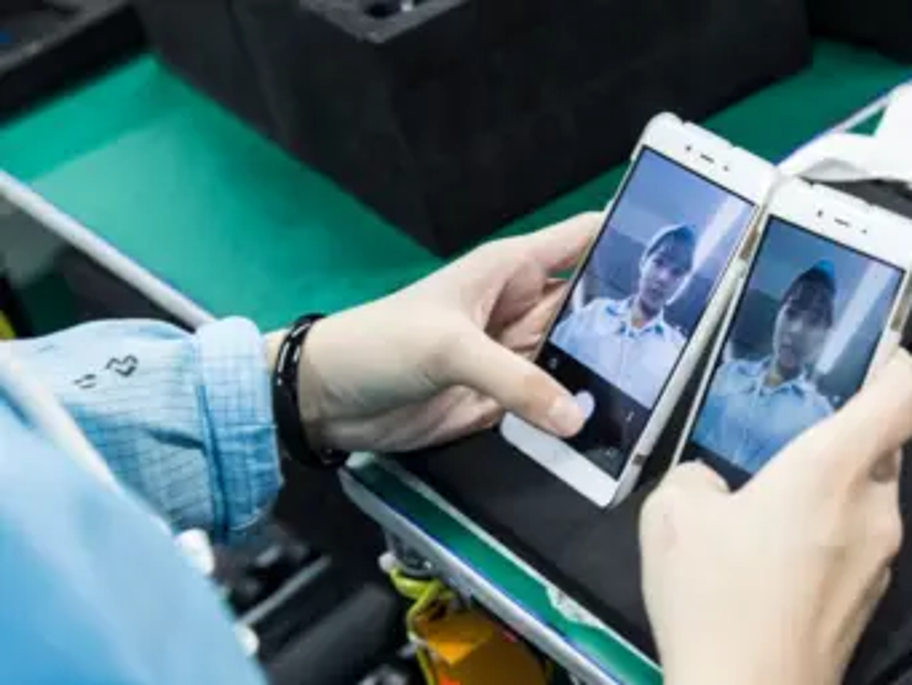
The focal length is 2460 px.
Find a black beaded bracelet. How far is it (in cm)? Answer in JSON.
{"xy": [292, 400], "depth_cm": 102.1}
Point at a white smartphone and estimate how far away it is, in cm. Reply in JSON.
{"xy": [645, 303], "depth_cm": 97.5}
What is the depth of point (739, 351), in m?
0.944
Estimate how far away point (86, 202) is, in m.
1.265
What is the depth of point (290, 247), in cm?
119.7
